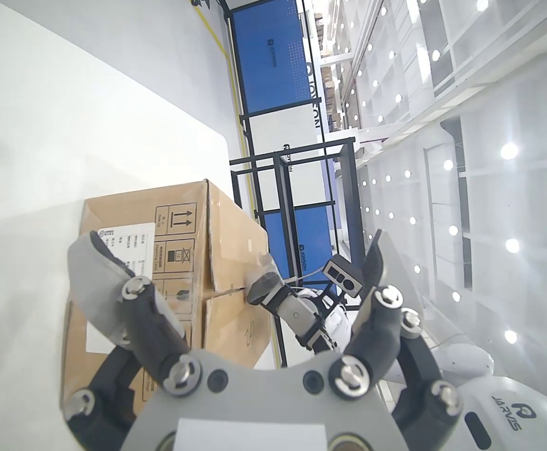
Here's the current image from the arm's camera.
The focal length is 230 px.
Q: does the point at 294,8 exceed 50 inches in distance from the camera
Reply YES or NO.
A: YES
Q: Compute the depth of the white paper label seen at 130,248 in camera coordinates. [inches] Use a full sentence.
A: Looking through the camera, the white paper label seen at 130,248 is about 9 inches away.
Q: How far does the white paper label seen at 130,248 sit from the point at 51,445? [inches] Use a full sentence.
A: The distance separating the point at 51,445 and the white paper label seen at 130,248 is roughly 8 inches.
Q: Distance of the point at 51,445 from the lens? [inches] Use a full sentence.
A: The distance from the camera to the point at 51,445 is 7 inches.
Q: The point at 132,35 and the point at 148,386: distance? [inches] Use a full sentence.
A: The segment joining the point at 132,35 and the point at 148,386 has a length of 70 inches.
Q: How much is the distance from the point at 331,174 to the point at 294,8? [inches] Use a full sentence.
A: The estimated distance from the point at 294,8 to the point at 331,174 is 88 inches.
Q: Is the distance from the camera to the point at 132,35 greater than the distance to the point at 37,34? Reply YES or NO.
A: YES
